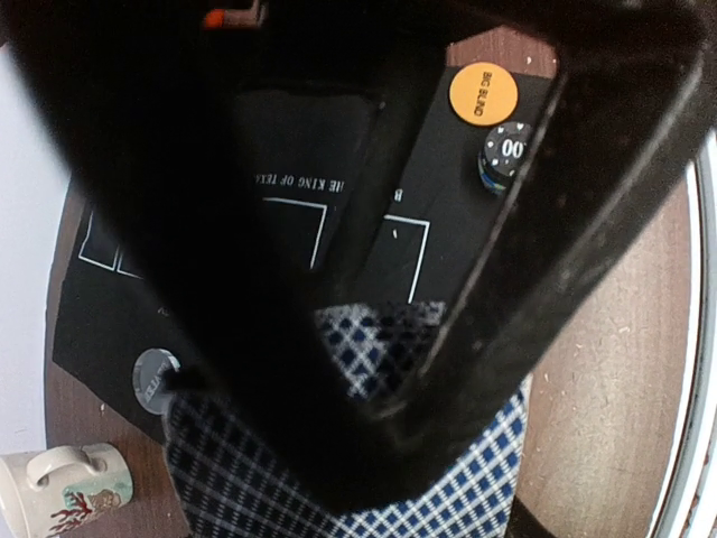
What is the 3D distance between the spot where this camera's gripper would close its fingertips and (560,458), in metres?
0.178

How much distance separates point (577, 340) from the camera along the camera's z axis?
213 mm

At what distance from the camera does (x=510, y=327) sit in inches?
1.39

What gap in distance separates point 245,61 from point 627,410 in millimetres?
267

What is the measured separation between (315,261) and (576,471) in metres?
0.234

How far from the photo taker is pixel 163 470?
0.977ft

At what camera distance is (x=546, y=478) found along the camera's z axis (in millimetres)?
206

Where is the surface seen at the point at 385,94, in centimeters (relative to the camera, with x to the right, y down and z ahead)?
(0.4, -4.3, 8.1)

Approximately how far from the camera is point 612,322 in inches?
8.13

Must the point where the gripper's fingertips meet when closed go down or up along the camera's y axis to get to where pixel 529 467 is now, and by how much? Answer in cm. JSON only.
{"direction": "down", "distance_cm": 7.0}

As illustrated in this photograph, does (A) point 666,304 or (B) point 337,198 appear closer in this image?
(A) point 666,304

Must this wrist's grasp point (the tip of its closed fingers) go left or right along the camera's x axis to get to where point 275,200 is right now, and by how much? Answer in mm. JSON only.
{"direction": "left", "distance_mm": 75}

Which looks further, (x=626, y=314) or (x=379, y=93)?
(x=626, y=314)

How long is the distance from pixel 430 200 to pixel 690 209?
0.627ft

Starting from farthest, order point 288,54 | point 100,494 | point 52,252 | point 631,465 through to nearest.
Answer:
point 52,252 → point 100,494 → point 631,465 → point 288,54

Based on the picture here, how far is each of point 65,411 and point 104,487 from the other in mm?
163

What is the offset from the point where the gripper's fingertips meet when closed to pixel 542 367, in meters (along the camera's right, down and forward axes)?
(0.109, 0.003, 0.124)

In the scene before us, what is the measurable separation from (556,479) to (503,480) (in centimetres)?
20.4

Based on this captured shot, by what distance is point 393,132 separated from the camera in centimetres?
8.6

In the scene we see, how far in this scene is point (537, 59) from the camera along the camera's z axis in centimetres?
23.9

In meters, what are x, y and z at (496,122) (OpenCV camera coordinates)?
(0.088, -0.109, 0.236)

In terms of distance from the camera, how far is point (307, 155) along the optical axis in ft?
0.926

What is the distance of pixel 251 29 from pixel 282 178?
0.734 ft

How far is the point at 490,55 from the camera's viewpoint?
25.0cm

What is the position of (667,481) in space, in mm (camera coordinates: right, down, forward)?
(204, 138, 177)

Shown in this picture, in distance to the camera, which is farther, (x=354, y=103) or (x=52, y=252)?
(x=52, y=252)

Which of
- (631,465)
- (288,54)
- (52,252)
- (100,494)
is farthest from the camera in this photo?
(52,252)
